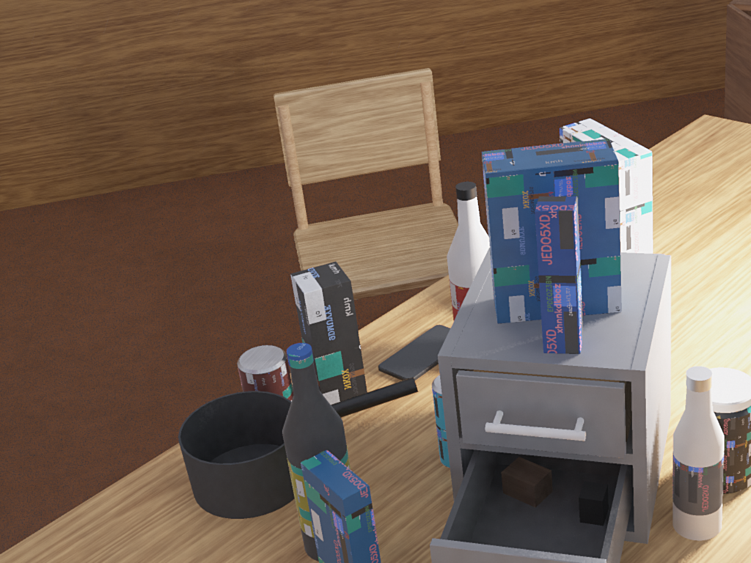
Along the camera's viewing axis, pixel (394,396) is 168cm out.
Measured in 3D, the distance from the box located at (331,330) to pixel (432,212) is 161cm.
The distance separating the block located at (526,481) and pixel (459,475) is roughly 9cm.
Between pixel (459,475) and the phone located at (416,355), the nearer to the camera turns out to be pixel (459,475).
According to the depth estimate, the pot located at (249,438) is 180cm from the camera.
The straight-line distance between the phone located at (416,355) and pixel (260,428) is 30cm.
